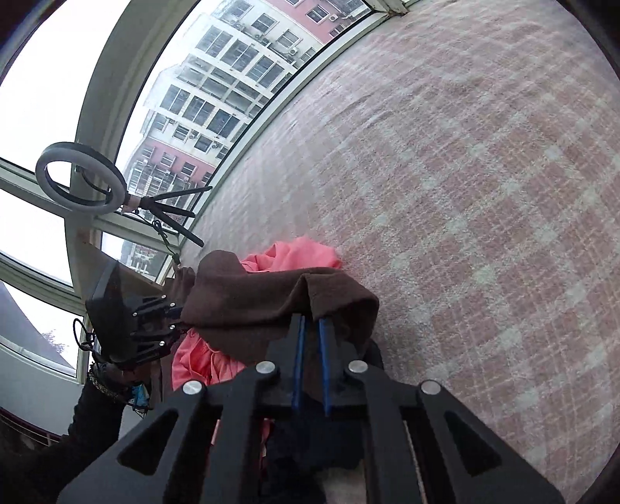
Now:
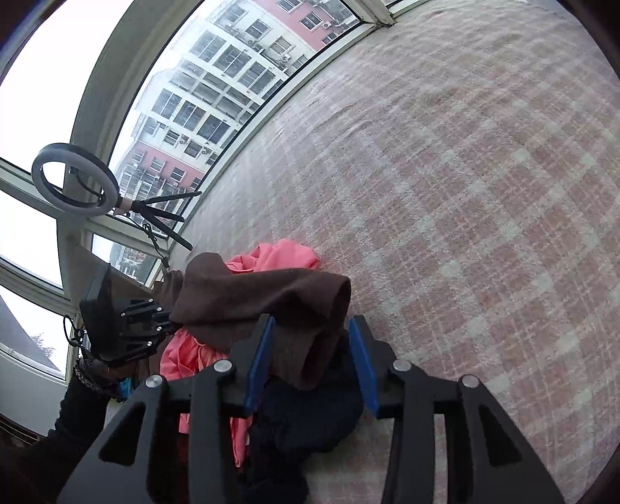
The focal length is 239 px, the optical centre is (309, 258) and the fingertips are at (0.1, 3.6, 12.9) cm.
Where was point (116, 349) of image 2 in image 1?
[127, 349]
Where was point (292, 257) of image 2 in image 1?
[311, 257]
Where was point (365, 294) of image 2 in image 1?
[391, 300]
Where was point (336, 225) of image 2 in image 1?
[358, 224]
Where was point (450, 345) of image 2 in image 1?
[482, 358]
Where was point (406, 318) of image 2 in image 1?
[436, 328]
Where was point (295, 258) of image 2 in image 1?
[315, 258]
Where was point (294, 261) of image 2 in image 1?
[314, 261]
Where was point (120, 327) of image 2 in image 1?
[132, 326]
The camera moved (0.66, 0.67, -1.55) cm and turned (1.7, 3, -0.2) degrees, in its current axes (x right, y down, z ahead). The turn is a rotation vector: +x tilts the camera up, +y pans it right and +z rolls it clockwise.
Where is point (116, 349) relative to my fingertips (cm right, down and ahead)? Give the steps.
Same point in image 1: (127, 349)
Lens distortion: too large to triangulate
Depth by eye ≈ 20.4 cm
Right of the camera ≈ -23.7 cm
Down from the camera ≈ 11.0 cm
From the fingertips = (right, down, depth) - fingertips = (-23.7, 11.0, 20.4) - (0.1, 3.6, 12.9) = (-23.8, 7.4, 7.5) cm
Between the fingers? no
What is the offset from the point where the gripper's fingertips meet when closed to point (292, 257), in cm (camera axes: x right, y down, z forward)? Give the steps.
Same point in image 1: (311, 257)
Lens distortion: small
With the camera's turn undone = (311, 257) rotated by (-1.7, -3, 0.2) degrees = (298, 264)
Disparity in y = 264 - 257 = 7 px, too small to triangulate
Depth by eye ≈ 20.2 cm
Right of the camera = (x - centre x) × depth / focal length = (292 - 309) × 20.2 / 239 = -1.4 cm
Down from the camera = (y - centre y) × depth / focal length = (257 - 258) × 20.2 / 239 = -0.1 cm
From the fingertips = (right, down, depth) - fingertips = (-1.4, -0.1, 20.2) - (0.1, 3.6, 12.9) = (-1.5, -3.7, 7.3) cm
Between the fingers? no
